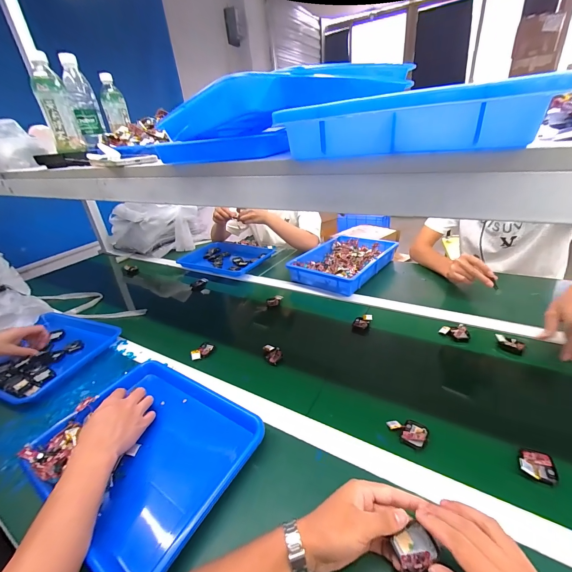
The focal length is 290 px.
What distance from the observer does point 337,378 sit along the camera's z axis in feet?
4.156

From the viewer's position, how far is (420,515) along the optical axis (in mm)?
301

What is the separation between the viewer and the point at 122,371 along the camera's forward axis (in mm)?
641

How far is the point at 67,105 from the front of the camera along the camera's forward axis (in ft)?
2.062

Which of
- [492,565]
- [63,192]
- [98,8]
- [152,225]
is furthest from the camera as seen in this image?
[98,8]

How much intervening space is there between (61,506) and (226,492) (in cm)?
19.4

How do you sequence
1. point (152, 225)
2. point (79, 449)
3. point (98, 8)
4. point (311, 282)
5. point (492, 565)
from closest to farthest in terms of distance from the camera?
point (492, 565)
point (79, 449)
point (311, 282)
point (152, 225)
point (98, 8)

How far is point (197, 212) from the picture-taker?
1.252 m

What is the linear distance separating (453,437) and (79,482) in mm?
520

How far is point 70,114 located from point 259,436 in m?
0.771

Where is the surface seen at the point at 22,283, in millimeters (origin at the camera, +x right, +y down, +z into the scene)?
(-768, -7, 842)

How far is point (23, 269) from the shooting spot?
4.812 ft

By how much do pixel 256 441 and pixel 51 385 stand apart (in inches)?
18.66

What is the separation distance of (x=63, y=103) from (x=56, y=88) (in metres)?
0.026

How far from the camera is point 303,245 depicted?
3.644ft

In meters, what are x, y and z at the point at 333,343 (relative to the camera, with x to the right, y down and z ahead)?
(0.216, 0.263, 1.323)

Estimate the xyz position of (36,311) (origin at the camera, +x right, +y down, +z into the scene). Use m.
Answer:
(-0.704, 0.071, 0.818)

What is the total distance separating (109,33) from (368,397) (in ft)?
6.373

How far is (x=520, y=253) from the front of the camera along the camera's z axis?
2.948 ft

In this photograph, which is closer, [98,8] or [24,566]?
[24,566]

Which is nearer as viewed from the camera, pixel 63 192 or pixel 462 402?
pixel 63 192

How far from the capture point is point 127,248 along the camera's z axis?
4.310ft
